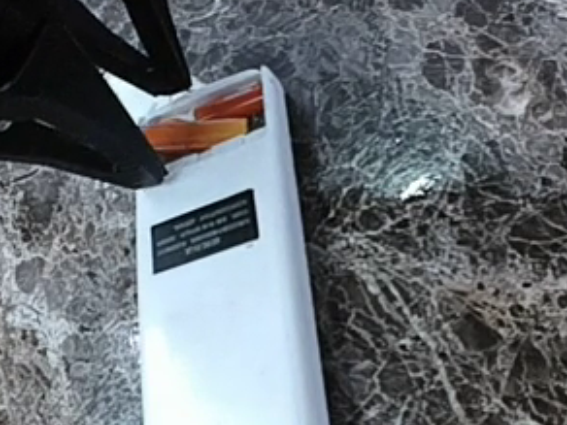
(1) distance from camera to the spot at <96, 214>? Measure in mm.
Solution: approx. 249 mm
(2) please estimate depth for the spot at <86, 299>
Measure in mm.
Solution: approx. 234 mm
(3) Give me the range from the camera to the spot at <175, 65>. Measure in mm.
Solution: approx. 213 mm
(4) How far does the spot at <181, 268> sit from the spot at <175, 65>? Measure in mm.
Solution: approx. 67 mm
(5) Distance, the spot at <375, 381> to the spot at <261, 243>? Measure in mm.
Solution: approx. 50 mm
(6) what is distance of the spot at <261, 243> to the camera
Measure in mm.
Solution: approx. 189 mm
